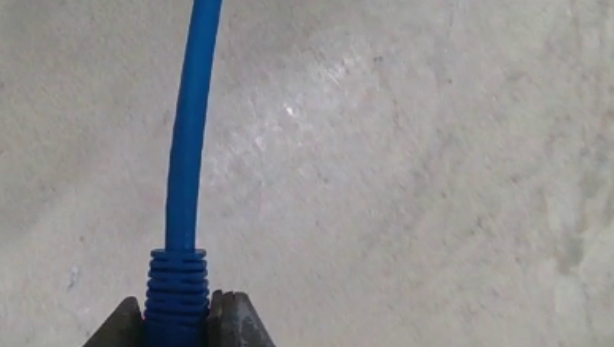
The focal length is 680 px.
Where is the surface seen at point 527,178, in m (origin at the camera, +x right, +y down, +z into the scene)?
(0.081, 0.002, 0.264)

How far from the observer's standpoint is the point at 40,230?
7.50 inches

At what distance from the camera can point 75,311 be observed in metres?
0.201

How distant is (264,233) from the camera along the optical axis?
0.223m

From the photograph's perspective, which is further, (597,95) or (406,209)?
(597,95)

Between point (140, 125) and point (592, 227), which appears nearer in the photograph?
point (140, 125)

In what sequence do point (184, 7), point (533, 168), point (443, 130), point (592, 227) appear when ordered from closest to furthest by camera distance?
point (184, 7), point (443, 130), point (533, 168), point (592, 227)

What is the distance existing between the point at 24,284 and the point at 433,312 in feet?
0.488

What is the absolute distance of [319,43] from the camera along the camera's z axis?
8.43 inches

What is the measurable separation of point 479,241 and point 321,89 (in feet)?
0.296

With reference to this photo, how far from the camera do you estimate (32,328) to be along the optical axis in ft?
0.645

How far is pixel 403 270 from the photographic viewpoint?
0.823 ft

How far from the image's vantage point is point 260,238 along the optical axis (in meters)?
0.223

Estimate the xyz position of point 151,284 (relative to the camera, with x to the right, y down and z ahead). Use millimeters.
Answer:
(-31, 22, 131)

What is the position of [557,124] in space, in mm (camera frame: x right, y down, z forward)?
(91, -18, 263)

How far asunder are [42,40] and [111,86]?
0.023 m

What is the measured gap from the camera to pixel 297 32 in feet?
0.689

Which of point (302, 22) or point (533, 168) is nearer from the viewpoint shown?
point (302, 22)

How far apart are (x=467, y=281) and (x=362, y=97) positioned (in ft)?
0.286

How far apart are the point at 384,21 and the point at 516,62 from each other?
56 mm

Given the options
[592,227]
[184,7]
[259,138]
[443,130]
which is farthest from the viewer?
[592,227]

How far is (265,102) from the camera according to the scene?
0.211 m

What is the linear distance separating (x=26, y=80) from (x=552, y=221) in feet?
0.658
